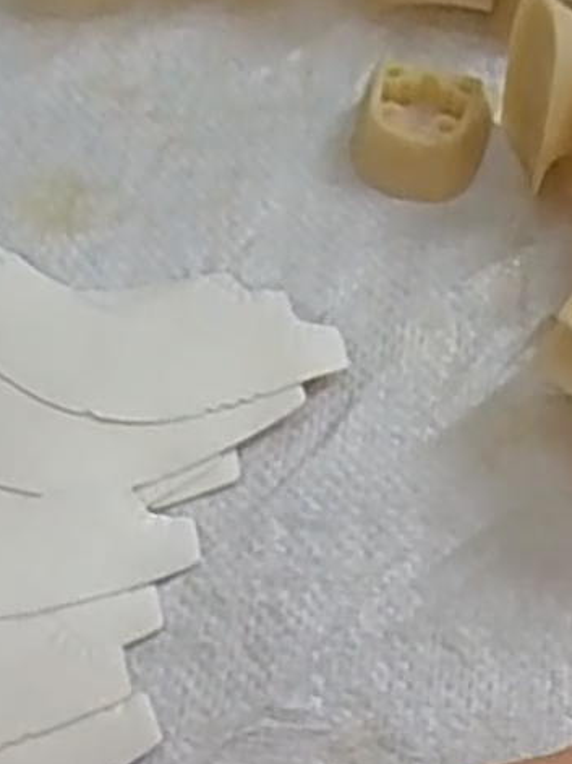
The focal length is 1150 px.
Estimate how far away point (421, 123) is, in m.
0.33
